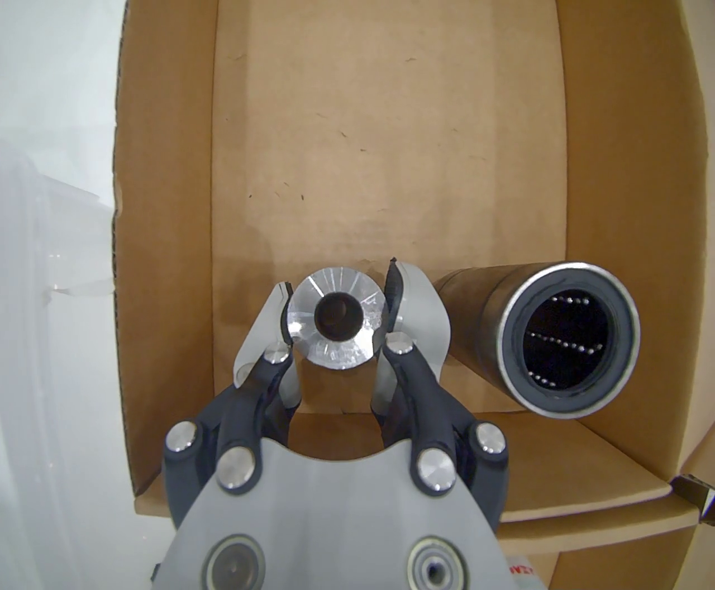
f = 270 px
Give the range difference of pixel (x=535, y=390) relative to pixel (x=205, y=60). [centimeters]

approximately -5.0 centimeters

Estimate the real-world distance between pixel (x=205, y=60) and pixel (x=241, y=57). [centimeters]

approximately 2.0 centimeters

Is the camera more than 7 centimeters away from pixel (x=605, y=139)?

yes

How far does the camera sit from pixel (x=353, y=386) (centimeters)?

approximately 15.1 centimeters

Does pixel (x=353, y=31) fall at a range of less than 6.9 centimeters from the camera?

no

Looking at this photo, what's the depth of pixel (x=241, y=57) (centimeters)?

approximately 14.0 centimeters

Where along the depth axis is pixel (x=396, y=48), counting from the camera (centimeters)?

approximately 14.0 centimeters

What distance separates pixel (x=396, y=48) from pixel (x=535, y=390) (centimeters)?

approximately 17.7 centimeters

